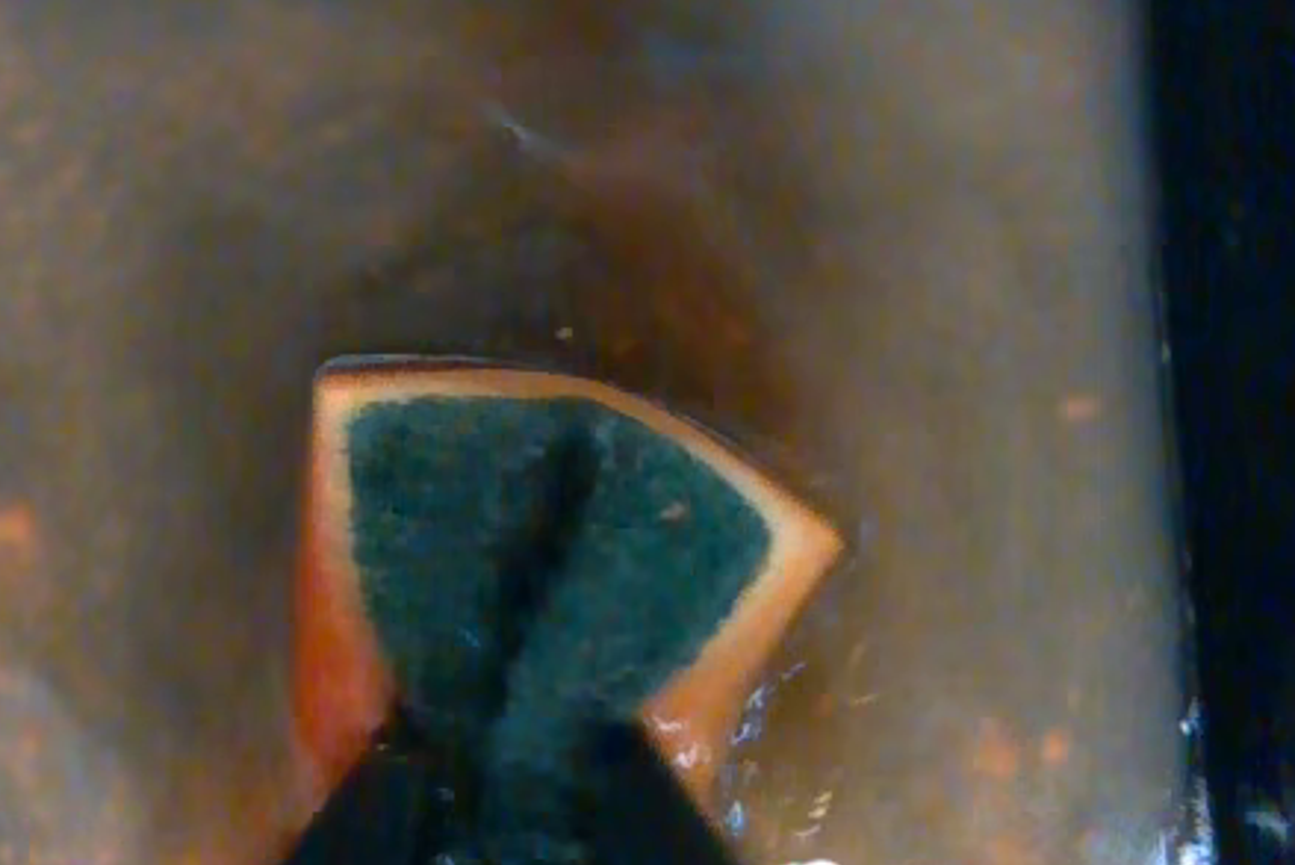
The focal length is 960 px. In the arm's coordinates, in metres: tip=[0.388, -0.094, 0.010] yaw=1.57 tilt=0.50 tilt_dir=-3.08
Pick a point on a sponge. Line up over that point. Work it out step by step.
Sponge: at (561, 532)
Spot straight below the gripper: (501, 739)
Gap right in the image ~ 0.006 m
Gap up in the image ~ 0.022 m
Image right, in the arm's axes = (cos(yaw), sin(yaw)) = (cos(1.57), sin(1.57)) = (0.001, 1.000)
Image up, in the arm's axes = (-sin(yaw), cos(yaw)) = (-1.000, 0.001)
Move = gap right * image right + gap up * image up = 0.006 * (0.001, 1.000) + 0.022 * (-1.000, 0.001) = (-0.022, 0.006) m
New position = tip + move = (0.388, -0.094) + (-0.022, 0.006) = (0.366, -0.088) m
Length of the move = sqrt((-0.022)**2 + 0.006**2) = 0.023 m
Lined up before moving (within 0.02 m)? 0.023 >= 0.02, so no
